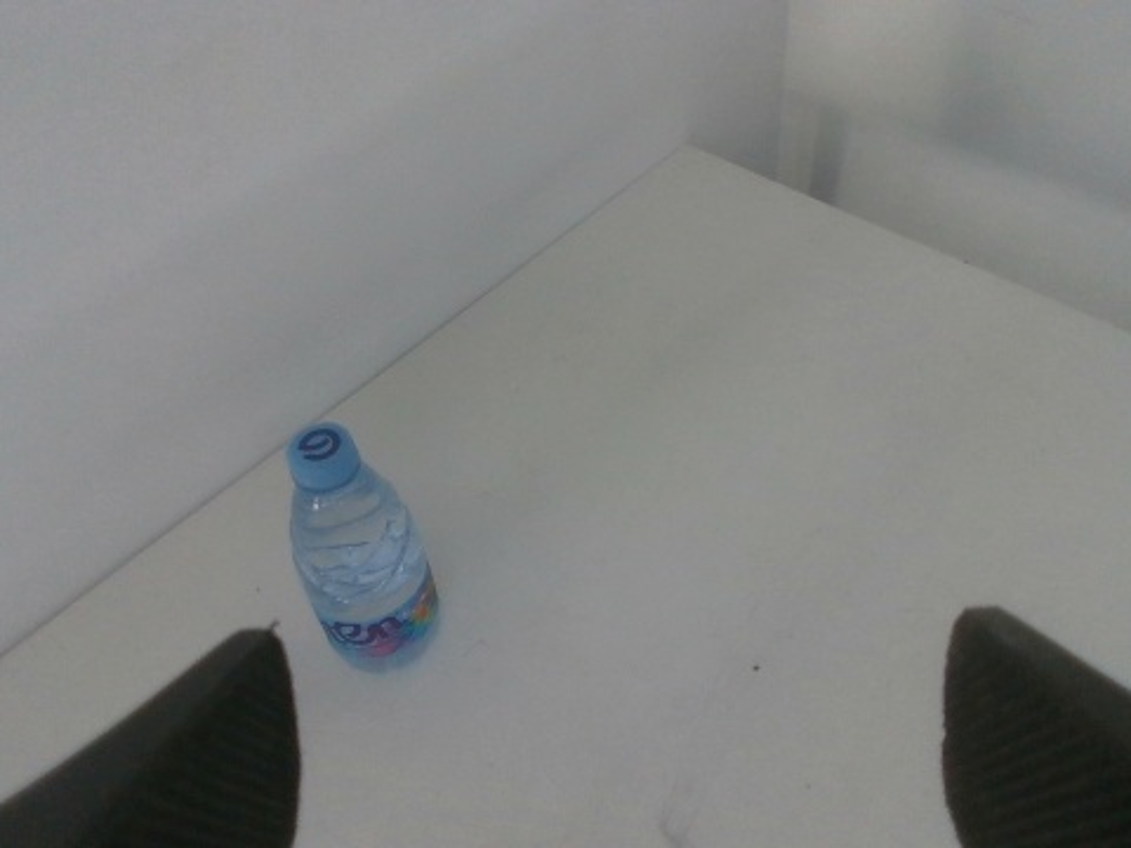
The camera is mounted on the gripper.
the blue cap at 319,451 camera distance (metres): 0.493
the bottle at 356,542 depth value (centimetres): 53.0
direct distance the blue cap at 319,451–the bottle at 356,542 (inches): 2.4
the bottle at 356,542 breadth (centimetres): 6.3
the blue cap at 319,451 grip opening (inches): 1.2
